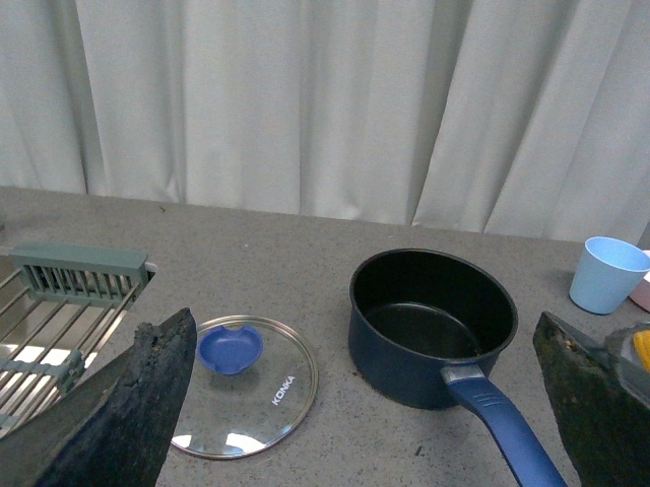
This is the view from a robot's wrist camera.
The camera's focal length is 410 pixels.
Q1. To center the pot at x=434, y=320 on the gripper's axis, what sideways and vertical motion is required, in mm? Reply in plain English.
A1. You'd move 126 mm to the right and 262 mm down.

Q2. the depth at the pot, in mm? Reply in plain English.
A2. Roughly 505 mm from the viewpoint.

